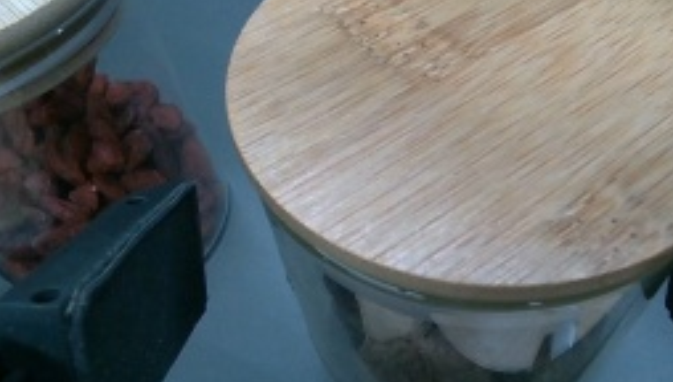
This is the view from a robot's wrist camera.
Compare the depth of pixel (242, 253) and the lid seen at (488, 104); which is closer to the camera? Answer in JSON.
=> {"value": "lid seen at (488, 104)"}
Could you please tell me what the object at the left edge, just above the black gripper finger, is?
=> A clear jar of reddish pieces
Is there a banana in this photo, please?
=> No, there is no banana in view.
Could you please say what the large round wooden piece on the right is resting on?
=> It is resting on top of a clear container.
